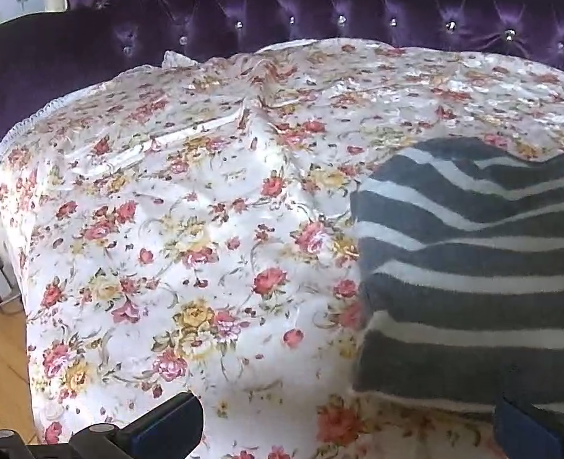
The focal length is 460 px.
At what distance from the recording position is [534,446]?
0.311 ft

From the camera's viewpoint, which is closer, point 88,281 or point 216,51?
point 88,281

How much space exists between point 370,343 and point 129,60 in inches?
31.21

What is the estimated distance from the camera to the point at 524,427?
0.101 m

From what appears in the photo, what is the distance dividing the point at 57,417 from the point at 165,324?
0.093 metres

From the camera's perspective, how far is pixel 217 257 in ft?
1.106

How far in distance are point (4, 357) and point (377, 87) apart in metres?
0.810

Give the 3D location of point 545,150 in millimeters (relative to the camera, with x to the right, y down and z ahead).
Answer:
(246, -83, 384)

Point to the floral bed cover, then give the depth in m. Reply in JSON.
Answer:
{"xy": [157, 251], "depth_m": 0.352}

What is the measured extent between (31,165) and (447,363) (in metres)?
0.549

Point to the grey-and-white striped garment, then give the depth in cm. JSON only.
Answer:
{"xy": [503, 283], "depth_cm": 20.6}

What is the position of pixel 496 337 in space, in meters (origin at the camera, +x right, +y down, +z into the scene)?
(0.091, 0.045, 0.177)

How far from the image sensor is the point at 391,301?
19.8cm

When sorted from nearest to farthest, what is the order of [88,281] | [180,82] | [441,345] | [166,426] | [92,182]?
[166,426]
[441,345]
[88,281]
[92,182]
[180,82]

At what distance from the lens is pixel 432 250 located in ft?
0.759

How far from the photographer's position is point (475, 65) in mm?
620

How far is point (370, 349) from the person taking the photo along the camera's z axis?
0.576 ft

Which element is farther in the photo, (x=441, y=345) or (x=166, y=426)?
(x=441, y=345)

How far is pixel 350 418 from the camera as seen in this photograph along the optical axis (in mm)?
202
